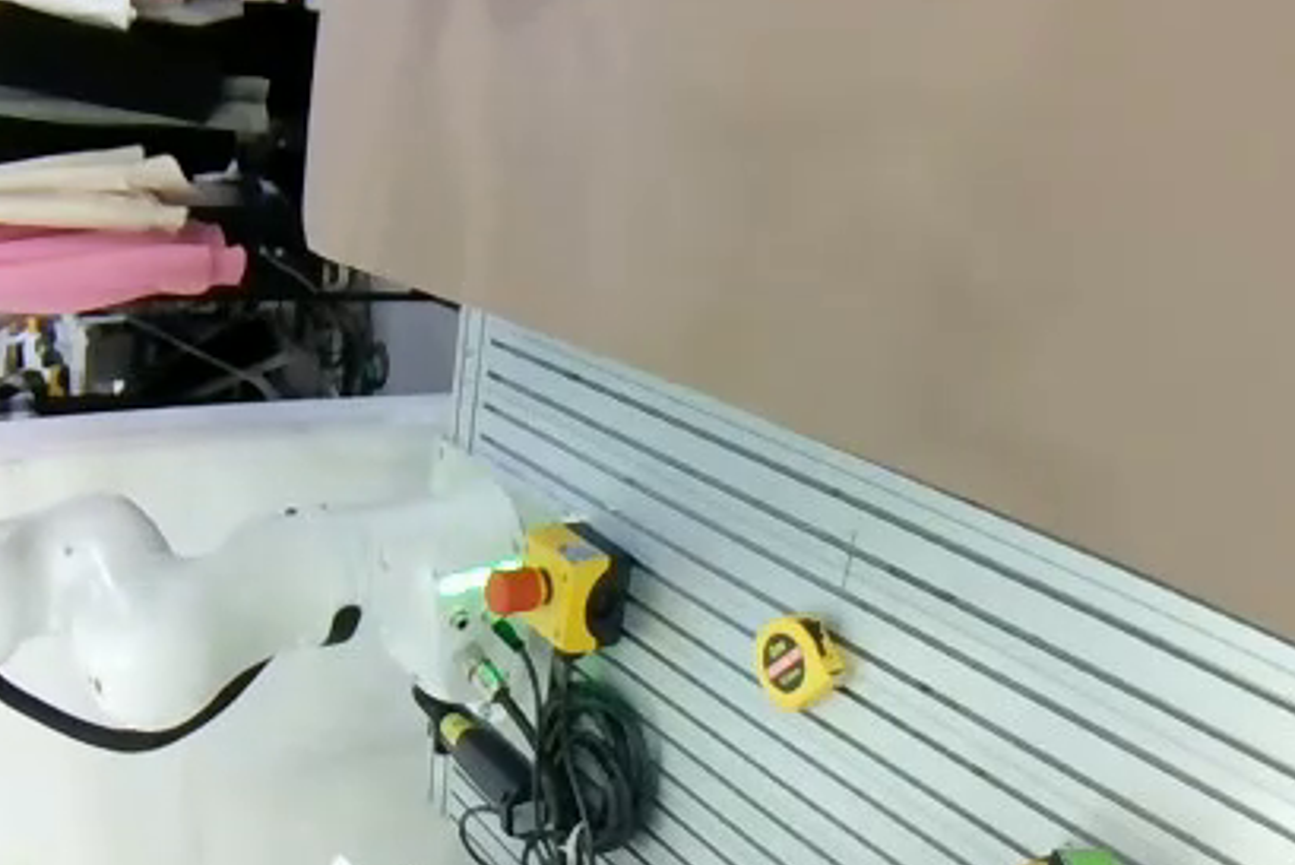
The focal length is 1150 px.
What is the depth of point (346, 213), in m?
0.914
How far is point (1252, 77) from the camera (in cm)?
34.6
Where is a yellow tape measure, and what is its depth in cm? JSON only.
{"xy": [799, 663], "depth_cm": 73.6}
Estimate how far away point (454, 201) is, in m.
0.768
